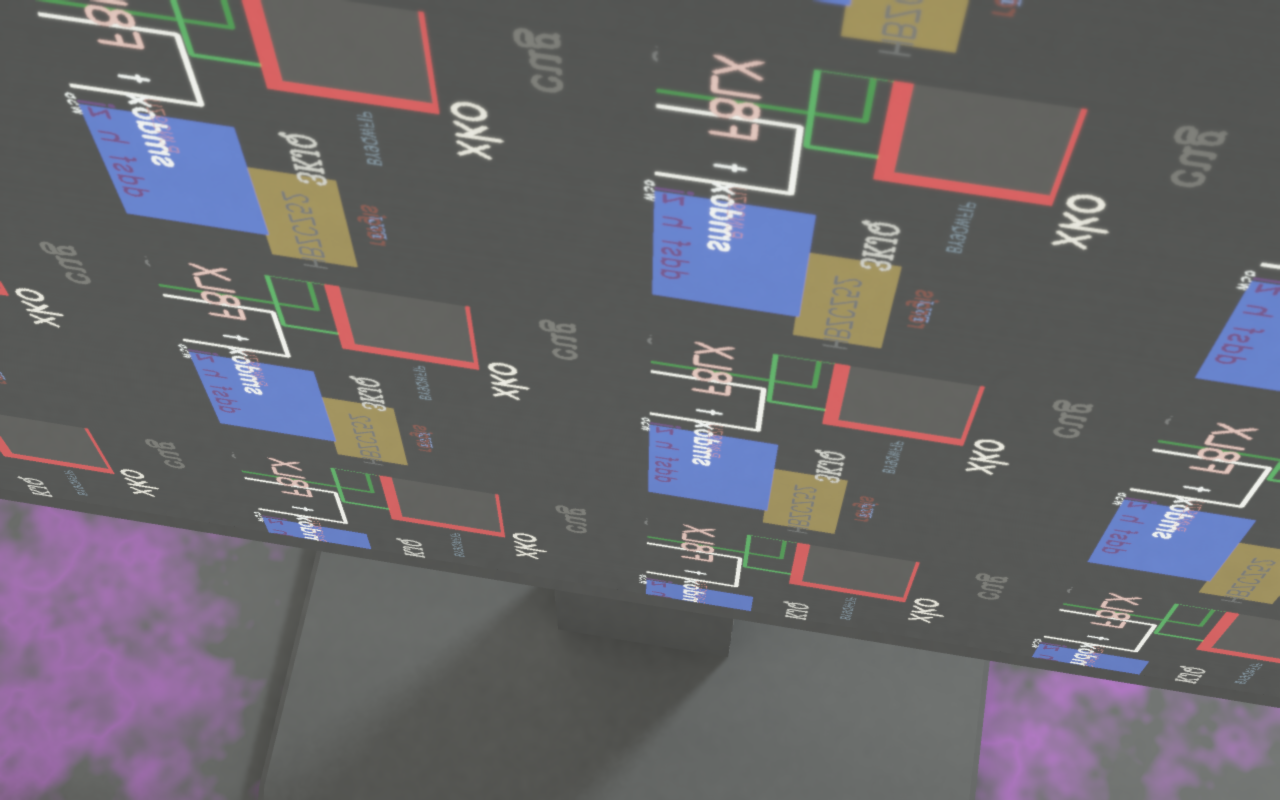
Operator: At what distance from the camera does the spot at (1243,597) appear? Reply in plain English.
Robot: Around 21 inches.
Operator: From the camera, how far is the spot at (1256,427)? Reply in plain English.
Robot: Somewhere near 17 inches.
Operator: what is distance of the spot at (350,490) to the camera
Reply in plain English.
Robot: 22 inches or so.
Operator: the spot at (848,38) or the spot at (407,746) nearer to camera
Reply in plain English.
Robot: That would be the spot at (848,38).
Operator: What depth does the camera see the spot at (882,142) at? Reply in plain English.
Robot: Approximately 14 inches.
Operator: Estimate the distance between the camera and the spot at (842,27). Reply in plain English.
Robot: The camera is 13 inches from the spot at (842,27).
